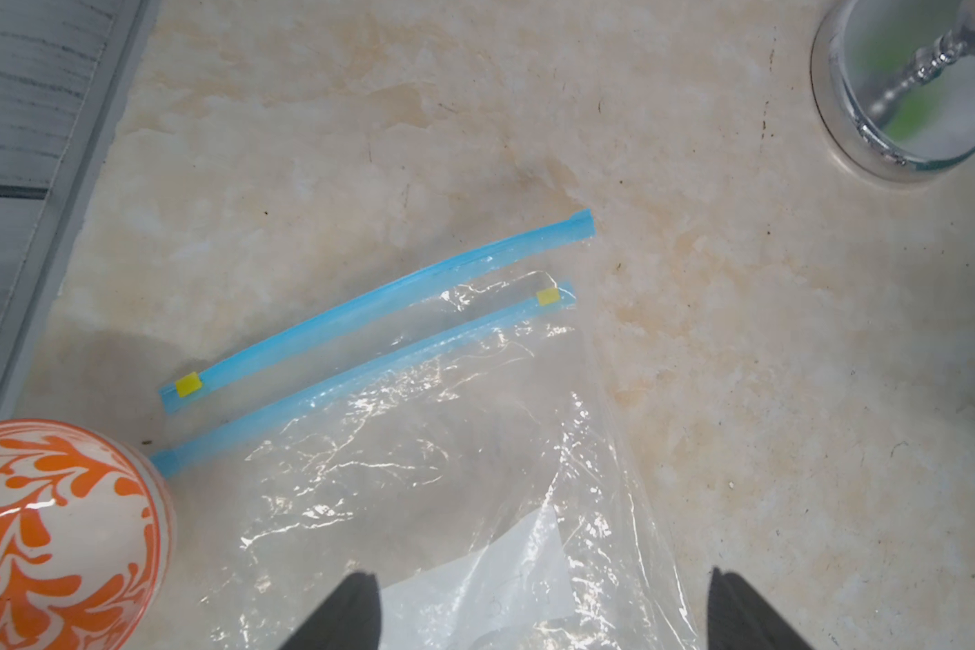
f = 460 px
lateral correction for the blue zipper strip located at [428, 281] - Left.
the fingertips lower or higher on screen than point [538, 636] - Higher.
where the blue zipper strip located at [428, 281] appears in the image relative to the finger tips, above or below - Above.
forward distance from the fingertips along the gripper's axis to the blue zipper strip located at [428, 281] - 0.199 metres.
